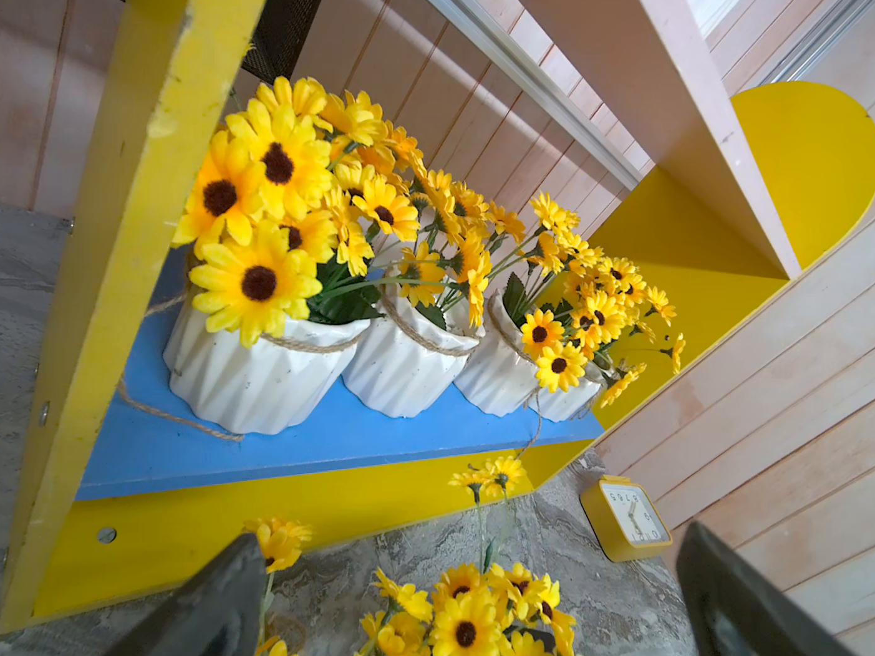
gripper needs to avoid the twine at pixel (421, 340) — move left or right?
Right.

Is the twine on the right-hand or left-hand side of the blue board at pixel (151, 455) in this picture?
Right.

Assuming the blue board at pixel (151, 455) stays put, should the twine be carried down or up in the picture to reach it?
Down.

